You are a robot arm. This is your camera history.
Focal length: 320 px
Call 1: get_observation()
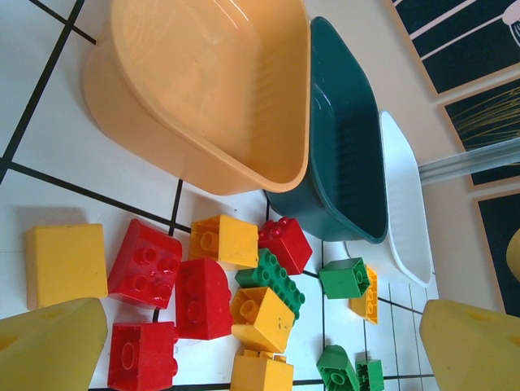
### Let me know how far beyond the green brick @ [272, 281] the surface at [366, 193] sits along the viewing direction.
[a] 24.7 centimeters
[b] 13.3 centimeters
b

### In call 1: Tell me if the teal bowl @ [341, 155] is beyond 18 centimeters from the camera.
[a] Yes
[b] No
a

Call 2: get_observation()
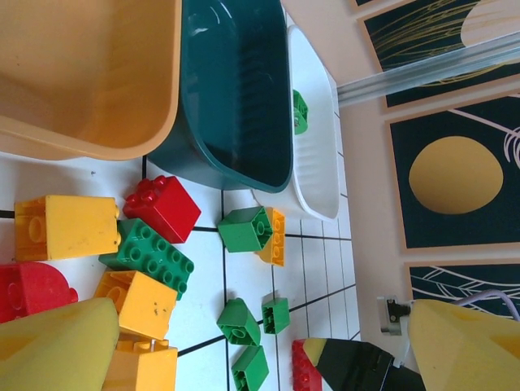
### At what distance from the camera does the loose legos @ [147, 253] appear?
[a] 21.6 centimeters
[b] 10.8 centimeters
a

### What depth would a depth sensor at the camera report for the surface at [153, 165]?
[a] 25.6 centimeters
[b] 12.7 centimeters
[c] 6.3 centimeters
a

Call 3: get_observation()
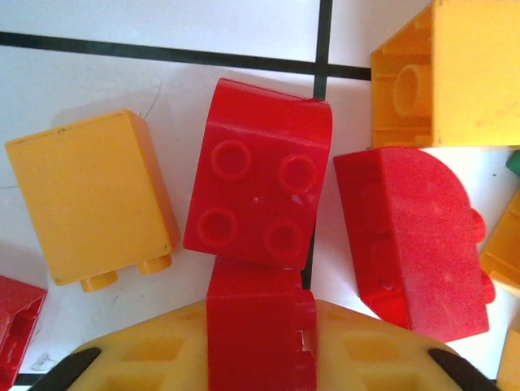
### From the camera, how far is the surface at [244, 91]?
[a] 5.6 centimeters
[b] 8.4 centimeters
b

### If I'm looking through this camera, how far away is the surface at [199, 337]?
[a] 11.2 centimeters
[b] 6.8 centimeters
b

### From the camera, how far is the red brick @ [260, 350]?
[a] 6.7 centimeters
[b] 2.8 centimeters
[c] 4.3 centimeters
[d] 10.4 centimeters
a

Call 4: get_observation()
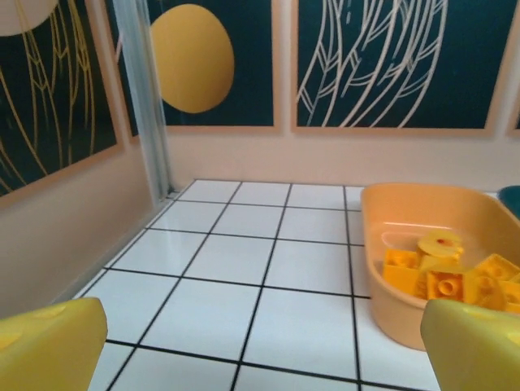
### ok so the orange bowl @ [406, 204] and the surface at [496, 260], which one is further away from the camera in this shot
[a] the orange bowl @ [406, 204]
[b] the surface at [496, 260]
a

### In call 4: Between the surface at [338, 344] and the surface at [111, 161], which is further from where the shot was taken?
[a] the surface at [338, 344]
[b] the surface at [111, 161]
b

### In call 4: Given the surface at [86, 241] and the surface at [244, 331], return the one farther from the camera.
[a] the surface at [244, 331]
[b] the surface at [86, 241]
b

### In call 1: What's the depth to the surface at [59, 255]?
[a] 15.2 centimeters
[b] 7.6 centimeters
a

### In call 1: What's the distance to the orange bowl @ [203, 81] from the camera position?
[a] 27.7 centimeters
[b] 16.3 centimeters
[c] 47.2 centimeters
a

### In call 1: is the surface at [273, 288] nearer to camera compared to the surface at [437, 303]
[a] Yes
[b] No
b

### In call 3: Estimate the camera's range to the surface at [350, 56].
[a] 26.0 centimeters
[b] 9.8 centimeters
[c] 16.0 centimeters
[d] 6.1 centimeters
b

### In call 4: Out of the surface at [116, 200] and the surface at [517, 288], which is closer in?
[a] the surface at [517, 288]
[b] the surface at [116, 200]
a

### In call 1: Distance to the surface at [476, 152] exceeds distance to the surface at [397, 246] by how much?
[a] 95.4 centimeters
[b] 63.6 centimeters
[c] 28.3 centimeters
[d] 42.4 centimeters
c

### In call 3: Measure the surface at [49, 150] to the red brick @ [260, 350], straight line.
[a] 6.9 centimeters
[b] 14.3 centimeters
a

